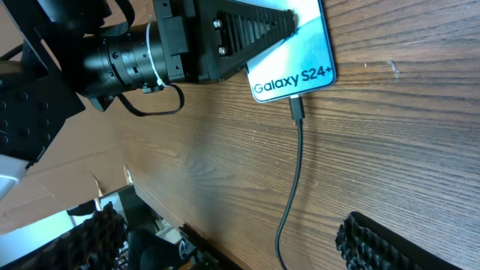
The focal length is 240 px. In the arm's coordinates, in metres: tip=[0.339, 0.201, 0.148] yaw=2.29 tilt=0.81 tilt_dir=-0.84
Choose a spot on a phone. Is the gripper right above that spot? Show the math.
Phone: pixel (292, 70)
Going straight down, the gripper lands at: (381, 120)
Gap right in the picture ≈ -0.081 m
Gap up in the picture ≈ 0.030 m
Picture right, in the arm's axes = (cos(yaw), sin(yaw)) = (cos(2.29), sin(2.29)) = (-0.659, 0.752)
Picture up, in the arm's axes = (-sin(yaw), cos(yaw)) = (-0.752, -0.659)
Move = gap right × picture right + gap up × picture up = -0.081 × (-0.659, 0.752) + 0.030 × (-0.752, -0.659) = (0.031, -0.081) m
Goal = tip + move = (0.339, 0.201) + (0.031, -0.081) = (0.370, 0.120) m
Distance to move = √(0.031² + (-0.081)²) = 0.087 m
Lined up (within 0.02 m)? 0.087 ≥ 0.02, so no
